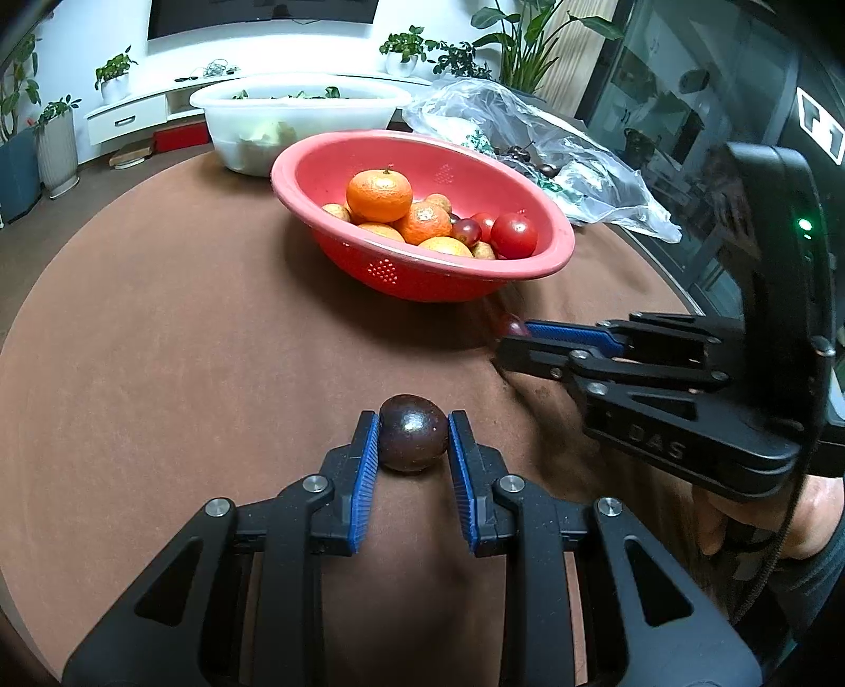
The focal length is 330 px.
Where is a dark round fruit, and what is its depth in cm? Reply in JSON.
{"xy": [415, 428], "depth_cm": 10.9}
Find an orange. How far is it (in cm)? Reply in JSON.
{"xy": [376, 194], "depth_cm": 16.3}
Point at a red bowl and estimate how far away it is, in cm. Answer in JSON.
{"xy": [312, 173], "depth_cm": 19.2}
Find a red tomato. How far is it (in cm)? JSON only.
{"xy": [512, 234], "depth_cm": 19.1}
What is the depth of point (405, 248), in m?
0.127
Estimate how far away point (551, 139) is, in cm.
33.2
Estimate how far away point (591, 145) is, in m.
0.296
